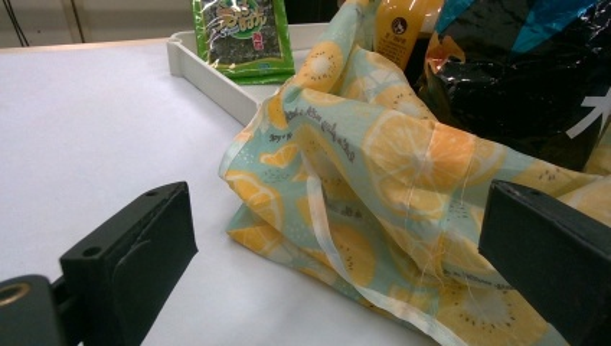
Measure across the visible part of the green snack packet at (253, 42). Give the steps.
Physical size ~ 10.7 cm
Opposite edges: (196, 42), (290, 42)
Size in pixels = 290 - 196 = 94 px
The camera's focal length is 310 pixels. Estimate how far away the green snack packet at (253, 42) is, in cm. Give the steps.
Distance from the camera = focal length * physical size / size in pixels = 310 * 10.7 / 94 = 35.3 cm
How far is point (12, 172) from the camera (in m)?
0.21
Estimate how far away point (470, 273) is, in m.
0.12
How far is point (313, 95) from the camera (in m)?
0.17
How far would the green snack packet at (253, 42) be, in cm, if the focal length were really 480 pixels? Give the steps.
Distance from the camera = focal length * physical size / size in pixels = 480 * 10.7 / 94 = 54.6 cm
